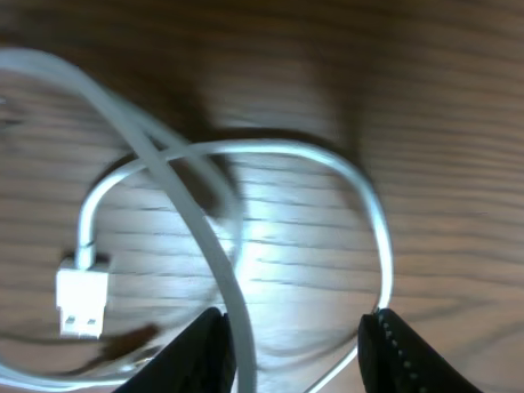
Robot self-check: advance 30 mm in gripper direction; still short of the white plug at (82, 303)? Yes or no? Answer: No.
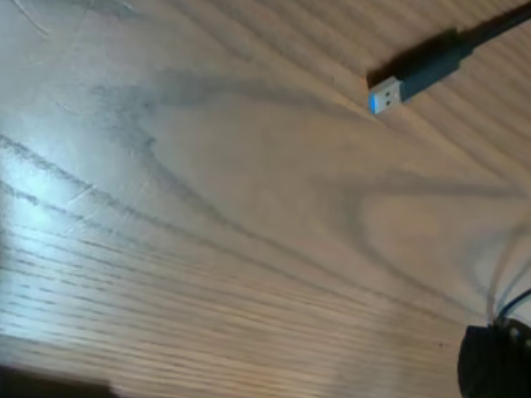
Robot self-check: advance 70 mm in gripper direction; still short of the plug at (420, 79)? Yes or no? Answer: Yes.
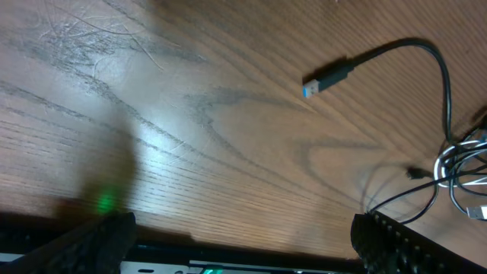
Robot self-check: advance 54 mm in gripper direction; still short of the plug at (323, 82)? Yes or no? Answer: Yes.
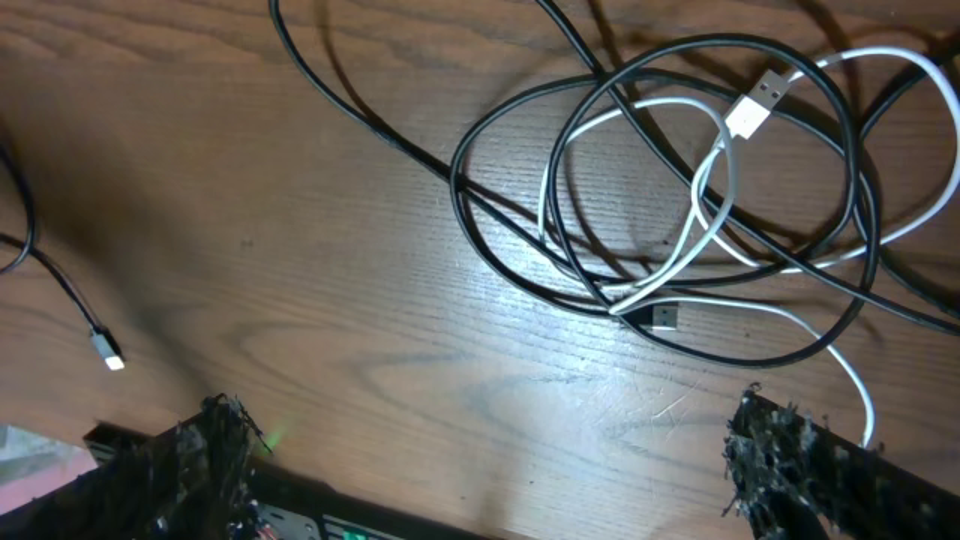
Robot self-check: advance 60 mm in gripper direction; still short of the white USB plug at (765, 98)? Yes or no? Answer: Yes.
